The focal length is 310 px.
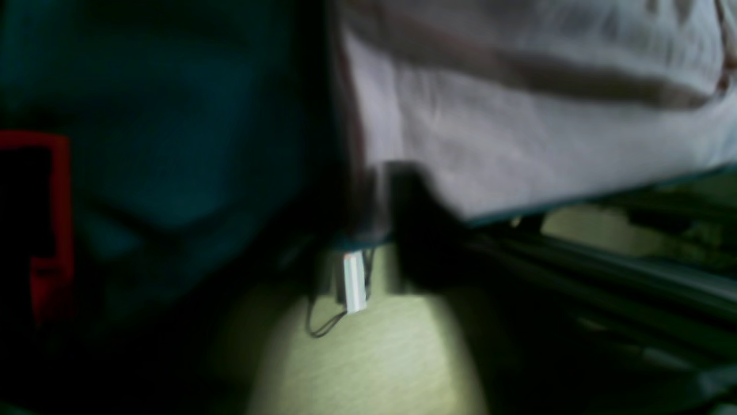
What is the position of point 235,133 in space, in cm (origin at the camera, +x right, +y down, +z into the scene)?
(-5.0, -2.8, 11.1)

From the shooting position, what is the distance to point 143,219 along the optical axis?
10.3 centimetres

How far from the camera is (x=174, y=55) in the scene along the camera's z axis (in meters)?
0.100

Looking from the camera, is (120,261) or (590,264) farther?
(590,264)

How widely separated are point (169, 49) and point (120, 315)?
0.296 feet

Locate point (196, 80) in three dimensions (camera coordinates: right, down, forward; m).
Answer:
(-0.059, -0.043, 0.103)

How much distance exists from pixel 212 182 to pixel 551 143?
17.2cm

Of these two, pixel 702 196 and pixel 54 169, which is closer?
pixel 54 169

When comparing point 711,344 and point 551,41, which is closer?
point 551,41

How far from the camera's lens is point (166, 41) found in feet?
0.322

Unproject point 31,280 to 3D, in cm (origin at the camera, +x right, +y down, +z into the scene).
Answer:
(-10.0, 2.0, 8.9)

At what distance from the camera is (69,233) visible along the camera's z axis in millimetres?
93

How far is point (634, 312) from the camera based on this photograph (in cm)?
27.1

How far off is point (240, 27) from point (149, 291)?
0.097 m

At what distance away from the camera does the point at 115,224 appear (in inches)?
3.96

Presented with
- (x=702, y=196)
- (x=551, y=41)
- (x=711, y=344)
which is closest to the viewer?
(x=551, y=41)

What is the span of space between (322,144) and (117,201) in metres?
0.069

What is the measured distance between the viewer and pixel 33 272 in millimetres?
89

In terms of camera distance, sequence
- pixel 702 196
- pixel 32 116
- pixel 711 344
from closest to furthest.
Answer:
pixel 32 116, pixel 711 344, pixel 702 196

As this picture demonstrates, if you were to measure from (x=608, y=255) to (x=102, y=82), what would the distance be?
38.8cm

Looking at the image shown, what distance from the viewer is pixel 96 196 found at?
97 mm

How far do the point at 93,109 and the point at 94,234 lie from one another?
39 millimetres

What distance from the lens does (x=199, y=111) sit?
0.105m
